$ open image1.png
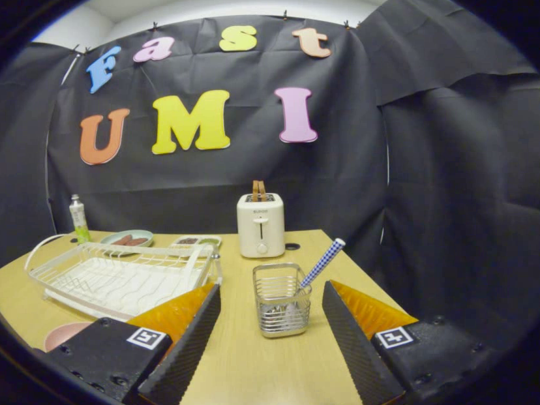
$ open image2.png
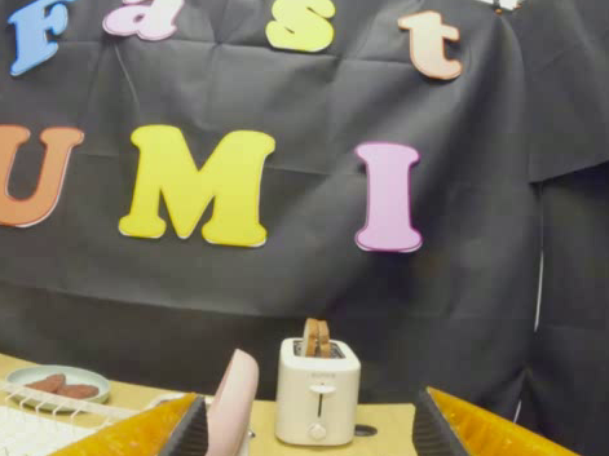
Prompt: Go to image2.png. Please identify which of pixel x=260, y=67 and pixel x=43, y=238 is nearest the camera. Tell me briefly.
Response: Pixel x=43, y=238 is in front.

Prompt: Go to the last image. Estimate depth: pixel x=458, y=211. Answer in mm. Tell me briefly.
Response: Looks like 1011 mm.

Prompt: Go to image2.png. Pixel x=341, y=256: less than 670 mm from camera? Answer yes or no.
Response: no

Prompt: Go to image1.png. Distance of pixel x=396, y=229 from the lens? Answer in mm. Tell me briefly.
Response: Somewhere near 808 mm.

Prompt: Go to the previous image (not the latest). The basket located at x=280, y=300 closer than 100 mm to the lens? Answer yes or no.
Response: no

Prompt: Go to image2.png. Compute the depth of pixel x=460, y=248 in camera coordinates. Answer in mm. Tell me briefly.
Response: 990 mm.

